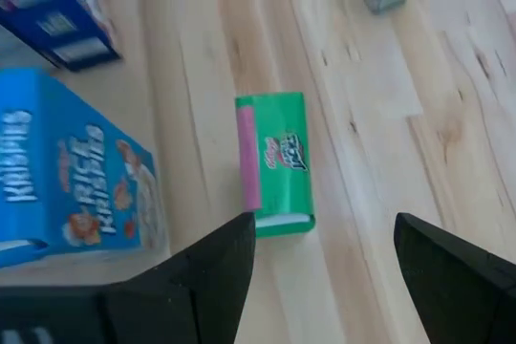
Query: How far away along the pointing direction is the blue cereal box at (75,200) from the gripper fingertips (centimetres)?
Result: Approximately 2.2 cm.
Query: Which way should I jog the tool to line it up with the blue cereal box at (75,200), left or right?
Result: Left.
